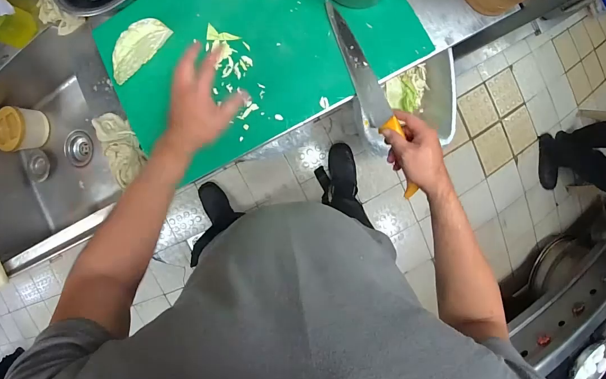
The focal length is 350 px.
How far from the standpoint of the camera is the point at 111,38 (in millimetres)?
563

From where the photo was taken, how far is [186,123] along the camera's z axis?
47.7 cm

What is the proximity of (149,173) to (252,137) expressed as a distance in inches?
8.24

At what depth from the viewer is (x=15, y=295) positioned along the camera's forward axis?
1537 mm

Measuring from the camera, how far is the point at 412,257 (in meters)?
1.589

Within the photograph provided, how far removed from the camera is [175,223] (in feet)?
4.960

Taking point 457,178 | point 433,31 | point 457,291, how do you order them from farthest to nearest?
point 457,178
point 433,31
point 457,291

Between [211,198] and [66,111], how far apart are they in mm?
727

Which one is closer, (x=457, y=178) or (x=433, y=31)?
(x=433, y=31)

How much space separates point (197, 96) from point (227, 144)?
124 mm

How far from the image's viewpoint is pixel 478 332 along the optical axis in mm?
419

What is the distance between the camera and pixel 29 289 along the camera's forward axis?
4.972ft

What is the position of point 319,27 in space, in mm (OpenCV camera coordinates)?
(38, -293, 583)

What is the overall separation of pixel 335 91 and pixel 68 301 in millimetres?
541

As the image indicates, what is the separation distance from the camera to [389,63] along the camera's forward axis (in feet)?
1.971

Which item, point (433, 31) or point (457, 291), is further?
point (433, 31)

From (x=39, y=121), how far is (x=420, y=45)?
1096 mm

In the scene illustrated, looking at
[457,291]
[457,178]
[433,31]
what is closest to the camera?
[457,291]

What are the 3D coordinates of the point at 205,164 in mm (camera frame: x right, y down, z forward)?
(-172, -43, 595)

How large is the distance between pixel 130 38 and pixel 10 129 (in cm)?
62.9

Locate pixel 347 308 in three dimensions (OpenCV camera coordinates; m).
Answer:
(0.040, 0.100, 0.277)

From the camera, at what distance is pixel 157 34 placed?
52.4cm
